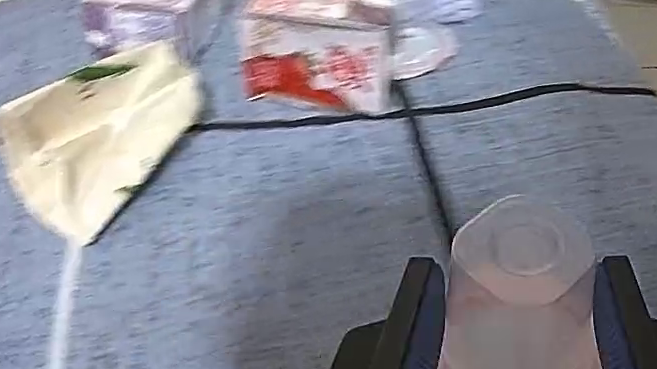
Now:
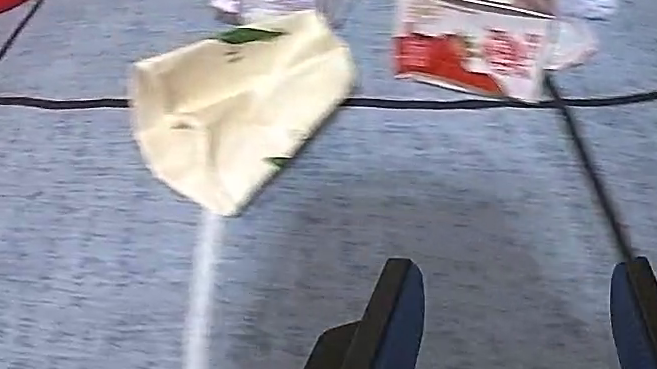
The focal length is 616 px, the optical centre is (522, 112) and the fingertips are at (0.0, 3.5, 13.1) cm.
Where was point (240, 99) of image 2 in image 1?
[99, 133]
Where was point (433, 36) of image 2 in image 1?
[279, 56]
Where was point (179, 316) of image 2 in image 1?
[44, 340]
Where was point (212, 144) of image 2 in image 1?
[71, 178]
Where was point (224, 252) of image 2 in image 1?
[82, 279]
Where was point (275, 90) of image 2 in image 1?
[129, 122]
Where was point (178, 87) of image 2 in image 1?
[40, 126]
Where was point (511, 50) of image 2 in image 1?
[351, 64]
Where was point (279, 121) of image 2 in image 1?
[132, 151]
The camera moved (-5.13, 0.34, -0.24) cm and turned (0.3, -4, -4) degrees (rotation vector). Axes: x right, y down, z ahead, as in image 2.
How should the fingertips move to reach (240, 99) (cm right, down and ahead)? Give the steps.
Same point in image 1: (99, 133)
Lens distortion: too large to triangulate
Depth by eye ~ 23.2 cm
Right of the camera ~ -11.5 cm
Down from the camera ~ -0.5 cm
Offset = (right, down, depth) - fingertips = (-11.5, -0.5, 23.2) - (0.0, 3.5, 13.1) = (-11.5, -4.0, 10.1) cm
Between the fingers? no
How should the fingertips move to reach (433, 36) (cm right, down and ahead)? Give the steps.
Same point in image 1: (279, 56)
Lens distortion: too large to triangulate
Depth by eye ~ 28.2 cm
Right of the camera = (x - centre x) * depth / focal length = (433 - 522) * 28.2 / 616 = -4.1 cm
Down from the camera = (y - centre y) * depth / focal length = (36 - 112) * 28.2 / 616 = -3.5 cm
Offset = (right, down, depth) - fingertips = (-4.1, -3.5, 28.2) - (0.0, 3.5, 13.1) = (-4.1, -7.0, 15.1) cm
Between the fingers? no
